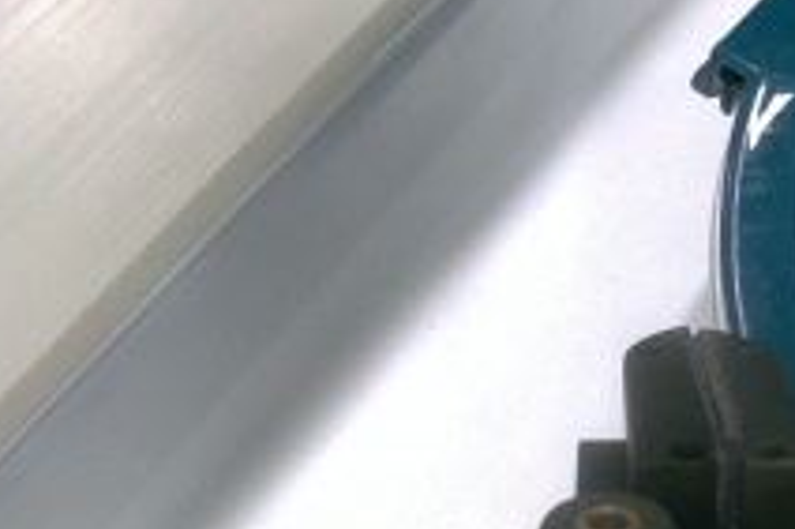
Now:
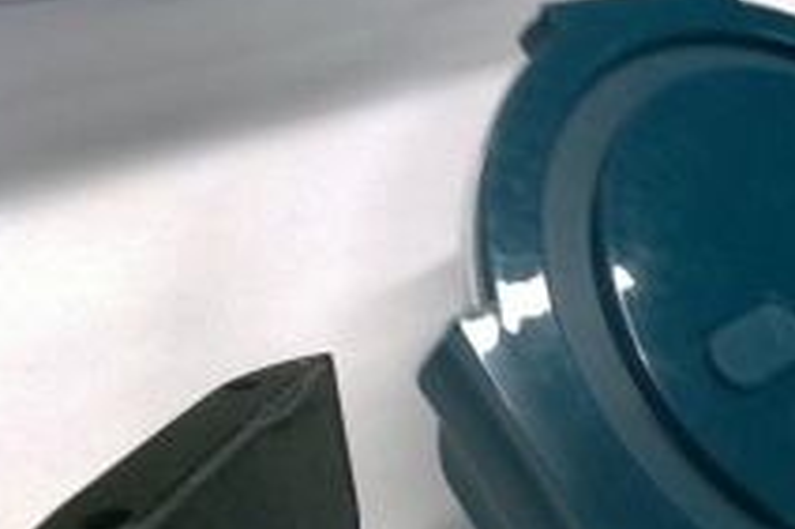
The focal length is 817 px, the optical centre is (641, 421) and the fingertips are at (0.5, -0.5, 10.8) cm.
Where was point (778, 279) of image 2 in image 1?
out of view
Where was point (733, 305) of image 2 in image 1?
out of view
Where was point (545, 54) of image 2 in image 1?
[752, 103]
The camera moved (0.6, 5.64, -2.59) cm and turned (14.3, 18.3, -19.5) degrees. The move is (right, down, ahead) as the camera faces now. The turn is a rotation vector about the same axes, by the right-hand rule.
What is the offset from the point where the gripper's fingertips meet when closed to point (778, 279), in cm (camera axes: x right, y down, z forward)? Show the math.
Same point in image 1: out of view, so can't triangulate
Depth ≈ 14.8 cm
Right of the camera = (x − centre x) × depth ÷ focal length = (778 − 641) × 14.8 ÷ 817 = 2.5 cm
Down from the camera = (y − centre y) × depth ÷ focal length = (279 − 421) × 14.8 ÷ 817 = -2.6 cm
Offset = (right, down, depth) − fingertips = (2.5, -2.6, 14.8) − (0.5, -0.5, 10.8) = (2.0, -2.1, 4.0) cm
Between the fingers? no
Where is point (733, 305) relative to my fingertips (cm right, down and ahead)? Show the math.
Same point in image 1: out of view, so can't triangulate
Depth ≈ 14.0 cm
Right of the camera = (x − centre x) × depth ÷ focal length = (733 − 641) × 14.0 ÷ 817 = 1.6 cm
Down from the camera = (y − centre y) × depth ÷ focal length = (305 − 421) × 14.0 ÷ 817 = -2.0 cm
Offset = (right, down, depth) − fingertips = (1.6, -2.0, 14.0) − (0.5, -0.5, 10.8) = (1.1, -1.5, 3.2) cm
Between the fingers? no
